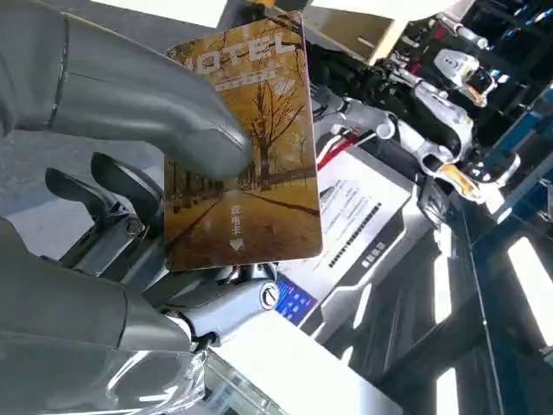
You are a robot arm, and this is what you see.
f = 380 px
depth from camera for the spot at pixel (457, 168)
Use meters.

2.02 metres

Are the camera and the spot at pixel (338, 68) separated by more than 3.3 metres? Answer yes or no.

no

1 metre: is the spot at pixel (320, 62) farther than that from the camera? Answer yes or no.

yes

Taking depth into account, what's the distance between the spot at pixel (457, 168) and the spot at pixel (338, 68) (meters)?

0.80 metres

What's the distance from my viewpoint to the spot at pixel (468, 169) (meters)?

2.03 metres

